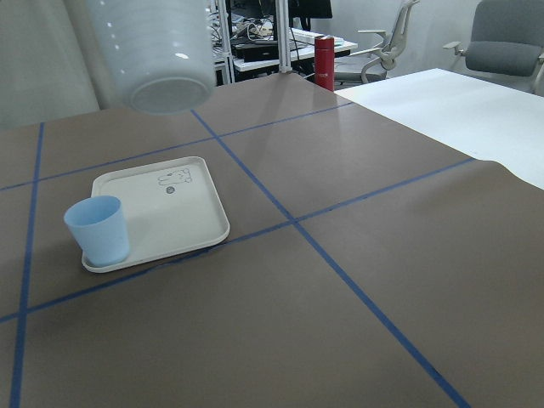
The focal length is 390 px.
Question: Along the viewing direction, how far away is the spot at pixel (x=4, y=314)? Measure in centimeters. Roughly is fine. Answer in a sentence.
Answer: Along the camera's viewing axis, the spot at pixel (x=4, y=314) is 51 cm out.

Question: Which is nearest the camera out of the spot at pixel (x=268, y=174) and the spot at pixel (x=127, y=153)? Answer in a sentence.
Answer: From the camera's viewpoint, the closer of the spot at pixel (x=268, y=174) and the spot at pixel (x=127, y=153) is the spot at pixel (x=268, y=174).

Question: Determine whether the spot at pixel (x=390, y=314) is located at a distance greater than 30 cm from the camera. Answer yes or no.
Answer: yes

Question: Find the distance between the spot at pixel (x=362, y=222) and the camera. Measure in centimeters. Roughly is fine. Answer in a sentence.
Answer: By my estimate, the spot at pixel (x=362, y=222) is 62 cm from the camera.

Question: From where this photo was taken, how far away is the spot at pixel (x=164, y=280)? Measure in centimeters. Roughly is fine. Answer in a sentence.
Answer: From the viewpoint of this photo, the spot at pixel (x=164, y=280) is 54 cm away.

Question: The spot at pixel (x=155, y=121) is how far from the camera? Measure in centimeters. Roughly is fine. Answer in a sentence.
Answer: The distance between the lens and the spot at pixel (x=155, y=121) is 107 cm.

